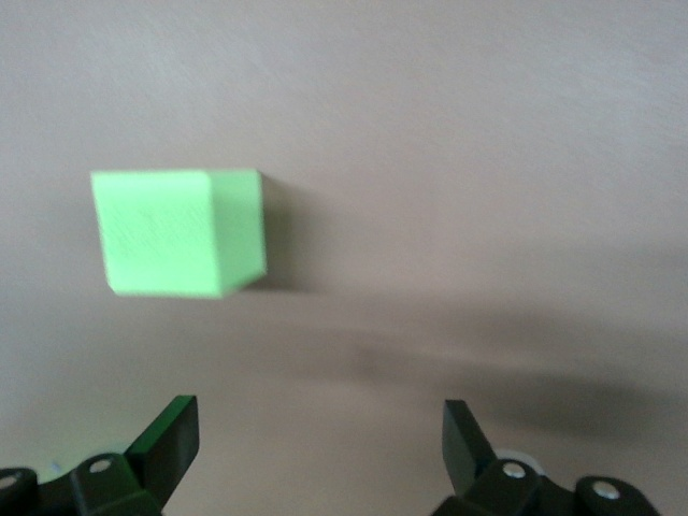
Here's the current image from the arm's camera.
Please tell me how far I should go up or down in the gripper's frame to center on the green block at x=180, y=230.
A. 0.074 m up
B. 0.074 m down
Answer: A. 0.074 m up
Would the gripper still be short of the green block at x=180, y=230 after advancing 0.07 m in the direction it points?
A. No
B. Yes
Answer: A. No
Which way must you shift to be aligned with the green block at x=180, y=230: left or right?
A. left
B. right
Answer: A. left
